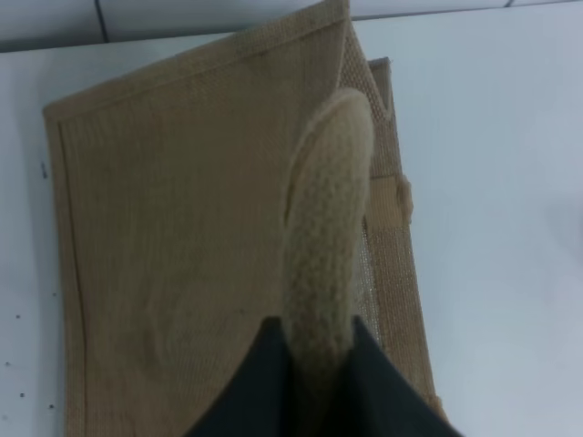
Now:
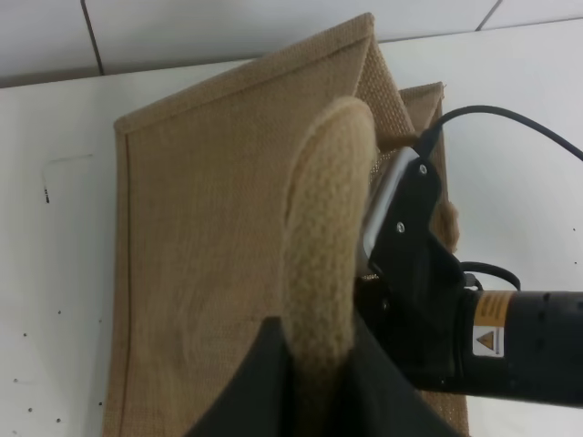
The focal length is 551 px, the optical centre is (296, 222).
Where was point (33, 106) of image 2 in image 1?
[27, 77]
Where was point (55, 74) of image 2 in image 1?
[51, 44]
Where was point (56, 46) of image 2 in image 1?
[52, 15]
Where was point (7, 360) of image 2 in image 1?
out of view
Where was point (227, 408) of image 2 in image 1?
on the gripper
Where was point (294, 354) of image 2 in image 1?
on the gripper
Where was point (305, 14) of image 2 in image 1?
out of view
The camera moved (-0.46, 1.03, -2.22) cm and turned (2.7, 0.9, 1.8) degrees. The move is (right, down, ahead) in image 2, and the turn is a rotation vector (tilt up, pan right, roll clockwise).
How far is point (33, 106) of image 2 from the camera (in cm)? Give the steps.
In image 1: (27, 77)
Lens distortion: small
Without the rotation = (27, 77) rotated by (-2.7, -0.9, -1.8) degrees = (15, 112)
Shift in x = 15 - 33 = -18 px
Pixels from centre = 15 - 296 = -281 px
Depth = (focal length * move right - pixels from centre * move ahead) / shift = (551 * (-0.46) - (-281) * (-2.22)) / (-18) = (-253.46 - 623.82) / (-18) = -877.28 / (-18) = 48.7 cm
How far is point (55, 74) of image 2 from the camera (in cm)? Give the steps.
In image 1: (51, 44)
Lens distortion: small
Without the rotation = (51, 44) rotated by (-2.7, -0.9, -1.8) degrees = (39, 79)
Shift in x = 39 - 55 = -16 px
Pixels from centre = 39 - 296 = -257 px
Depth = (focal length * move right - pixels from centre * move ahead) / shift = (551 * (-0.46) - (-257) * (-2.22)) / (-16) = (-253.46 - 570.54) / (-16) = -824 / (-16) = 51.5 cm
